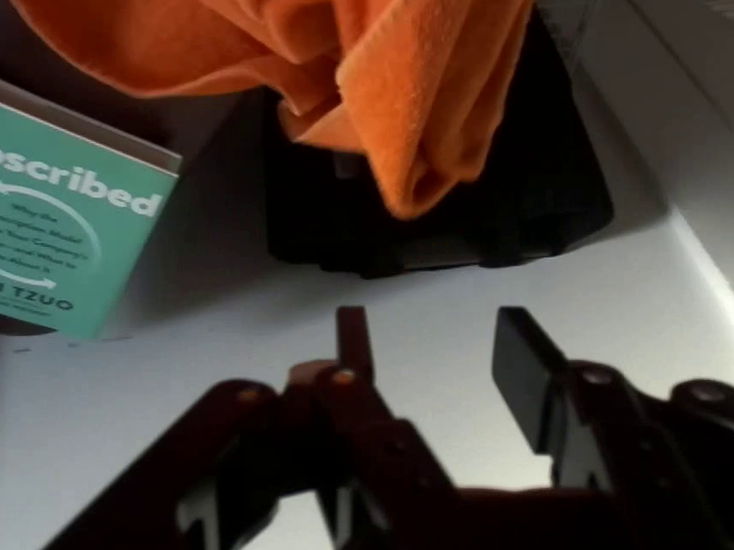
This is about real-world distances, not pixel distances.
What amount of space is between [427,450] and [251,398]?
0.118ft

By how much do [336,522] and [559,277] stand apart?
75.2 cm

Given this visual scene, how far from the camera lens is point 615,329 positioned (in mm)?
782

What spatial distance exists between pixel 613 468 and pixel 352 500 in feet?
0.13

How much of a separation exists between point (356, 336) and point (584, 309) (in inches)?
27.59

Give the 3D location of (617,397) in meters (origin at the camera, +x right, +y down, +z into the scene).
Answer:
(0.047, 0.023, 0.124)

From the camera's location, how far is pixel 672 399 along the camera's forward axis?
0.418ft

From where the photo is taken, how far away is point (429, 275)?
0.81 m

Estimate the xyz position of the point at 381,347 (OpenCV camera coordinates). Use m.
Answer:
(0.016, 0.085, 0.747)

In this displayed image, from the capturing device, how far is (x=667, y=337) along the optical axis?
78.0cm

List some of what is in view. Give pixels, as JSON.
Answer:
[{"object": "green book", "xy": [34, 215]}]

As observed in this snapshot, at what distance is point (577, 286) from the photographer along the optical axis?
81.7 cm

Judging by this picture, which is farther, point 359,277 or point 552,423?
point 359,277

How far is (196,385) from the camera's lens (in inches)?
27.36

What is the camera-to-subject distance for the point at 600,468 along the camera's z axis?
0.10m

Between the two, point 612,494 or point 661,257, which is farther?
point 661,257

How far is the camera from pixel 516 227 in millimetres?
787

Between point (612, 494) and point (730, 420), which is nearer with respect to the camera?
point (612, 494)
